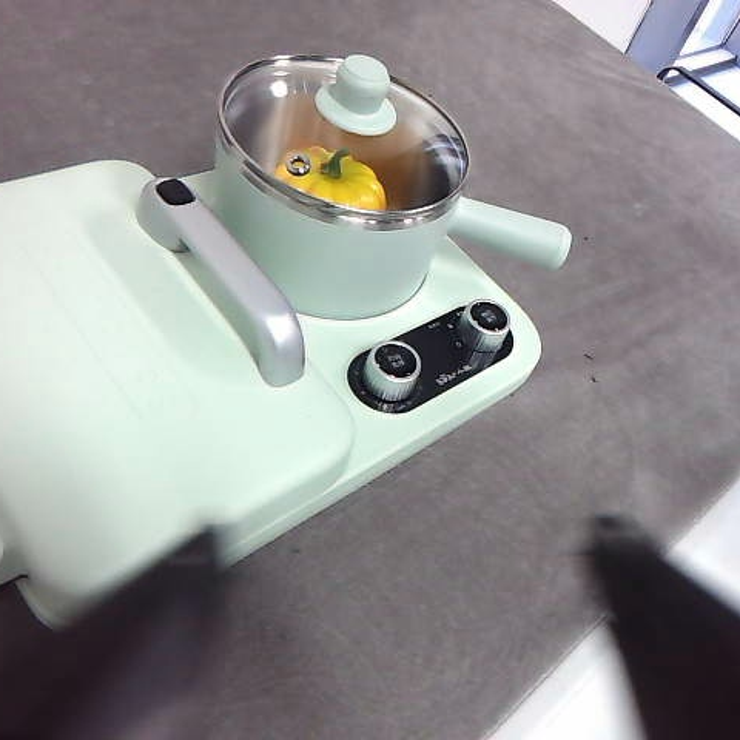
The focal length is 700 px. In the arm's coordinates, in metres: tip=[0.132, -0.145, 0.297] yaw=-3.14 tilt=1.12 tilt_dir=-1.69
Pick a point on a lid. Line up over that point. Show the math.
Lid: at (293, 111)
Spot straight below the gripper: below the picture
Error right in the picture ≈ -0.048 m
Error up in the picture ≈ 0.371 m
Picture right, in the arm's axes = (cos(yaw), sin(yaw)) = (cos(-3.14), sin(-3.14)) = (-1.000, -0.002)
Picture up, in the arm's axes = (-sin(yaw), cos(yaw)) = (0.002, -1.000)
Move = error right × picture right + error up × picture up = -0.048 × (-1.000, -0.002) + 0.371 × (0.002, -1.000) = (0.049, -0.371) m
Target = tip + move = (0.132, -0.145) + (0.049, -0.371) = (0.181, -0.516) m
Distance to move = √(0.049² + (-0.371)²) = 0.374 m
Lined up to begin with (within 0.02 m)? 0.374 ≥ 0.02, so no
